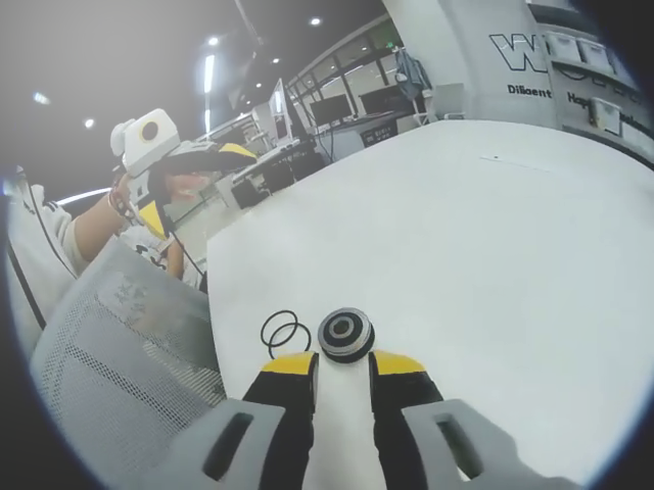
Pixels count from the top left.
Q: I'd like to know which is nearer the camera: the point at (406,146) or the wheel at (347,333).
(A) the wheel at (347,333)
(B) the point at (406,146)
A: (A)
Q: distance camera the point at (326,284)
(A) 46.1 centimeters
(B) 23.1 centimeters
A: (B)
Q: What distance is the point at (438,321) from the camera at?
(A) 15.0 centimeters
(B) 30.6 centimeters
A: (A)
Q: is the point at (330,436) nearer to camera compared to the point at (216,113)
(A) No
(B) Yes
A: (B)
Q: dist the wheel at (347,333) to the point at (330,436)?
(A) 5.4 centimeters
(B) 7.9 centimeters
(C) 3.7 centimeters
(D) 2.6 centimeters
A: (B)
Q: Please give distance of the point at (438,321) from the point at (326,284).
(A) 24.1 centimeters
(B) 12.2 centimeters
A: (B)
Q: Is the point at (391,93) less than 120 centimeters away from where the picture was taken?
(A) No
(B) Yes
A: (A)
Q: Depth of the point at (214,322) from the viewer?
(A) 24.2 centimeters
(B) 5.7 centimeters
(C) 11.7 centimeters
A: (A)
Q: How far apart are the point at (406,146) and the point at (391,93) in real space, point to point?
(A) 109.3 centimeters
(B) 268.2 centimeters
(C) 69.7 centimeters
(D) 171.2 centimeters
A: (B)
